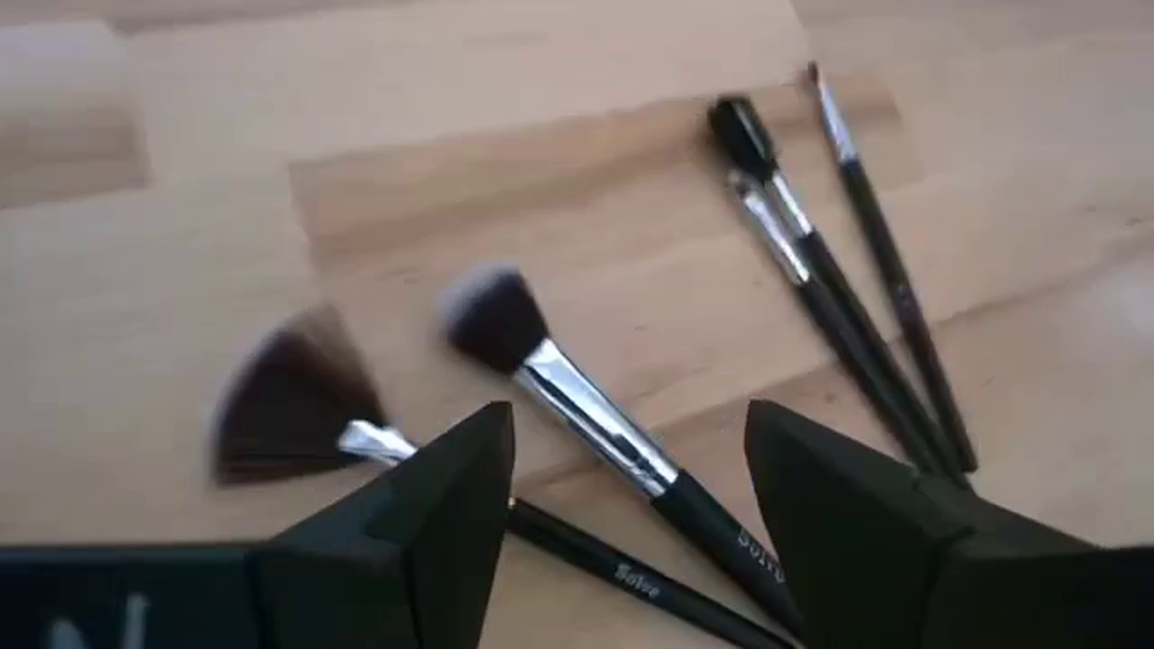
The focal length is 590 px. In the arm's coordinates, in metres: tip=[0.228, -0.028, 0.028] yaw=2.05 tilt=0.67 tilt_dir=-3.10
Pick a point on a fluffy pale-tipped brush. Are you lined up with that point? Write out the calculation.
Fluffy pale-tipped brush: pixel (540, 370)
Going straight down, the gripper lands at: (569, 444)
Gap right in the image ≈ -0.009 m
Gap up in the image ≈ 0.017 m
Image right, in the arm's axes = (cos(yaw), sin(yaw)) = (cos(2.05), sin(2.05)) = (-0.461, 0.887)
Image up, in the arm's axes = (-sin(yaw), cos(yaw)) = (-0.887, -0.461)
Move = gap right * image right + gap up * image up = -0.009 * (-0.461, 0.887) + 0.017 * (-0.887, -0.461) = (-0.011, -0.016) m
Goal = tip + move = (0.228, -0.028) + (-0.011, -0.016) = (0.217, -0.044) m
Length of the move = sqrt((-0.011)^2 + (-0.016)^2) = 0.019 m
Lined up (within 0.02 m)? 0.019 < 0.02, so yes
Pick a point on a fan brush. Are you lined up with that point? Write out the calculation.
Fan brush: pixel (289, 393)
Going straight down, the gripper lands at: (569, 444)
Gap right in the image ≈ -0.066 m
Gap up in the image ≈ 0.010 m
Image right, in the arm's axes = (cos(yaw), sin(yaw)) = (cos(2.05), sin(2.05)) = (-0.461, 0.887)
Image up, in the arm's axes = (-sin(yaw), cos(yaw)) = (-0.887, -0.461)
Move = gap right * image right + gap up * image up = -0.066 * (-0.461, 0.887) + 0.010 * (-0.887, -0.461) = (0.022, -0.063) m
Goal = tip + move = (0.228, -0.028) + (0.022, -0.063) = (0.250, -0.091) m
Length of the move = sqrt(0.022^2 + (-0.063)^2) = 0.067 m
Lined up (within 0.02 m)? 0.067 >= 0.02, so no
